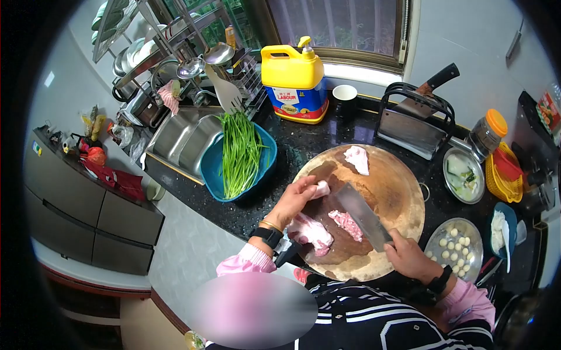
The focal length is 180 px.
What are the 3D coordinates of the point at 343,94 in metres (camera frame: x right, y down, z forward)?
(0.143, -0.251, 0.521)

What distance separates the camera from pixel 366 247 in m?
0.396

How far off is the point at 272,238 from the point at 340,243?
0.607 feet

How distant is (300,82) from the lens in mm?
470

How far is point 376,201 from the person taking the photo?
0.442 meters

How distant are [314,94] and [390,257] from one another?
0.476 meters

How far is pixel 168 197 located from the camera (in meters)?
1.698

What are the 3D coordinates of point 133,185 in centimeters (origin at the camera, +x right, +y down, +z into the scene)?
(-169.7, 13.0, 126.7)

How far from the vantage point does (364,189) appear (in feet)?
1.518

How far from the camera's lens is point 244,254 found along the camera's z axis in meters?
0.301

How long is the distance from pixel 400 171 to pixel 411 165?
0.108m

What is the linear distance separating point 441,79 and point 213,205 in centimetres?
77.0

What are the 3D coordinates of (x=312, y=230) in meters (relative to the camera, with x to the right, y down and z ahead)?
(0.032, 0.138, 0.413)

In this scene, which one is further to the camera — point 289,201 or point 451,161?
point 451,161

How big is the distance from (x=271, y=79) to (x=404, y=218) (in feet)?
1.815

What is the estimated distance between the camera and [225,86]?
49.4cm

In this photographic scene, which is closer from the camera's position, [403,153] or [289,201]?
[289,201]

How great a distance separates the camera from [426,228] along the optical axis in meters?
0.408

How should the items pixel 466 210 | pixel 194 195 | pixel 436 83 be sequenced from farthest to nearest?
pixel 194 195, pixel 466 210, pixel 436 83

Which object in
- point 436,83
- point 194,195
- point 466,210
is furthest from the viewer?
point 194,195

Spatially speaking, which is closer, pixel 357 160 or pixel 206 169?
pixel 357 160

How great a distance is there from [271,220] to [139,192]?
1928 mm

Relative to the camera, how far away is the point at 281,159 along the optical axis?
62.1 cm
